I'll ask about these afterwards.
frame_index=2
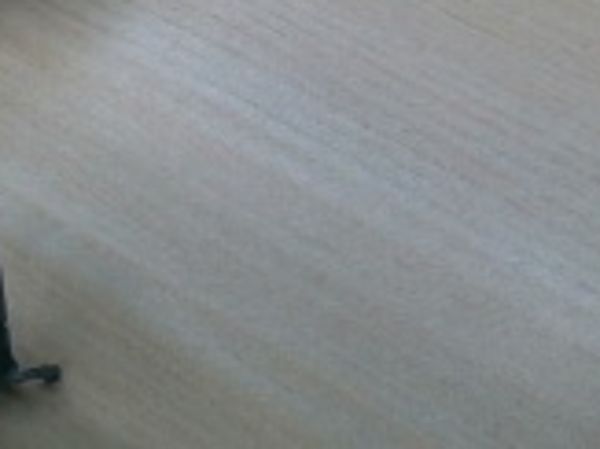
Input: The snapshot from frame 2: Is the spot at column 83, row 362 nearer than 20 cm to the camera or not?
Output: yes
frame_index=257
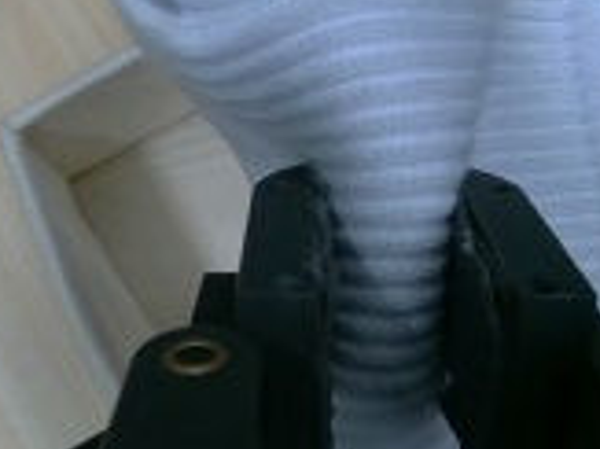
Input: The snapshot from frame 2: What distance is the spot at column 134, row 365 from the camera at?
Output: 9.9 cm
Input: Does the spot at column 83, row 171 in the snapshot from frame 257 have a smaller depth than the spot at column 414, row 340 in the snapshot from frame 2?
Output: no
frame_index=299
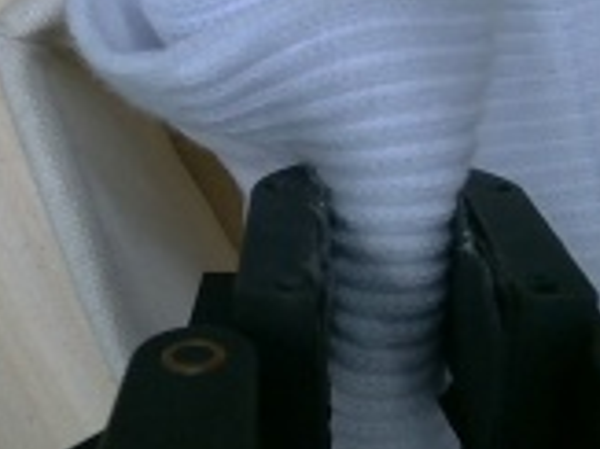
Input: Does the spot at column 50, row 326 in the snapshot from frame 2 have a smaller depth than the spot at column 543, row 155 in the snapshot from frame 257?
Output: yes
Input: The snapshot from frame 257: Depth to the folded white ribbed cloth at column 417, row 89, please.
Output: 9.1 cm
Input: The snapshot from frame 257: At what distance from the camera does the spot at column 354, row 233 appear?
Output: 9.6 cm
